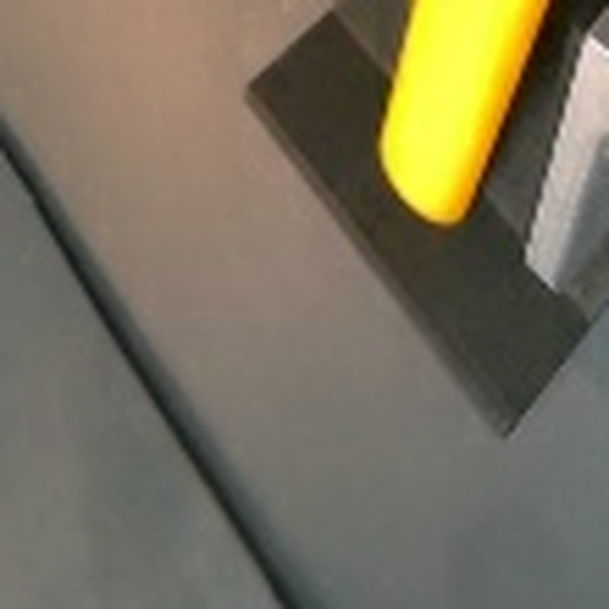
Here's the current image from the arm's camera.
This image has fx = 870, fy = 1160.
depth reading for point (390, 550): 32.9 centimeters
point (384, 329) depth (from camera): 31.6 centimeters
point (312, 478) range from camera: 34.4 centimeters
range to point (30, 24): 39.1 centimeters
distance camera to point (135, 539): 35.5 centimeters
